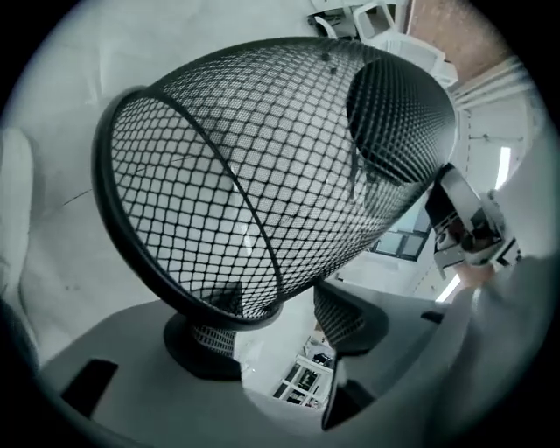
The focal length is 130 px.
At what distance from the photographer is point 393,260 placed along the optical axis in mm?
3120

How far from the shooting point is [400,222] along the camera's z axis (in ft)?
9.310

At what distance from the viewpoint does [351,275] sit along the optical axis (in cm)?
368.7

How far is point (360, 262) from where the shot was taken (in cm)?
335.9

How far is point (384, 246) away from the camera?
3.329 m

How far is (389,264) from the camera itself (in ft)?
9.956

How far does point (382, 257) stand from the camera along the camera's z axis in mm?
3312
